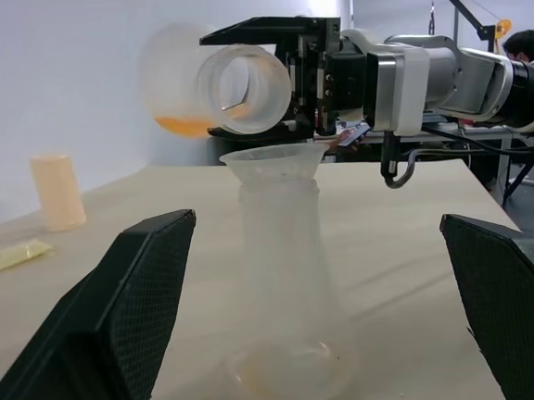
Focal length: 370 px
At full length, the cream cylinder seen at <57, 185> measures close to 107 millimeters.
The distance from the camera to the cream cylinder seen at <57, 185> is 503 millimeters.
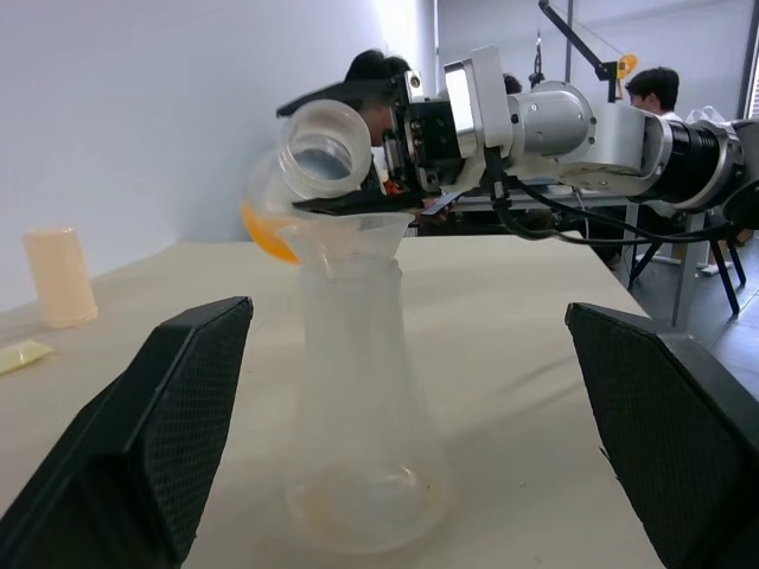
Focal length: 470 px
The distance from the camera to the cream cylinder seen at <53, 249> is 487 millimeters.
